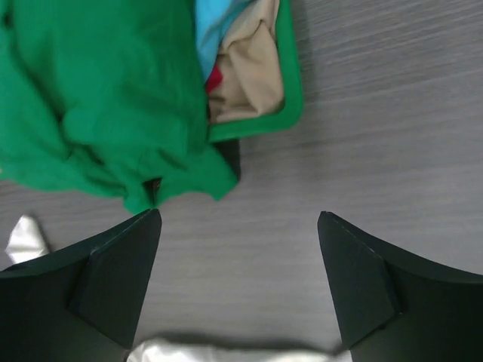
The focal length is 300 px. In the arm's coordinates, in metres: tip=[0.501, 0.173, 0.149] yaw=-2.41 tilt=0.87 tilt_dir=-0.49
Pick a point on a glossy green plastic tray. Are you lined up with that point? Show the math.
Glossy green plastic tray: pixel (279, 121)
Spot straight below the gripper: (292, 191)
Error right in the picture: about 0.003 m
Error up in the picture: about 0.055 m
Picture right, in the arm's axes = (cos(yaw), sin(yaw)) = (cos(-2.41), sin(-2.41)) = (-0.744, -0.668)
Picture up, in the arm's axes = (-sin(yaw), cos(yaw)) = (0.668, -0.744)
Move = error right * picture right + error up * picture up = 0.003 * (-0.744, -0.668) + 0.055 * (0.668, -0.744) = (0.035, -0.043) m
New position = tip + move = (0.501, 0.173) + (0.035, -0.043) = (0.536, 0.130) m
Distance to move = sqrt(0.035^2 + (-0.043)^2) = 0.055 m
Lined up (within 0.02 m)? 0.055 >= 0.02, so no
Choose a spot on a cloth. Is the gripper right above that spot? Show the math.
Cloth: pixel (250, 90)
Spot straight below the gripper: (292, 191)
Error right in the picture: about -0.018 m
Error up in the picture: about 0.078 m
Picture right, in the arm's axes = (cos(yaw), sin(yaw)) = (cos(-2.41), sin(-2.41)) = (-0.744, -0.668)
Picture up, in the arm's axes = (-sin(yaw), cos(yaw)) = (0.668, -0.744)
Move = error right * picture right + error up * picture up = -0.018 * (-0.744, -0.668) + 0.078 * (0.668, -0.744) = (0.065, -0.046) m
New position = tip + move = (0.501, 0.173) + (0.065, -0.046) = (0.566, 0.127) m
Distance to move = sqrt(0.065^2 + (-0.046)^2) = 0.080 m
Lined up (within 0.02 m)? 0.080 >= 0.02, so no
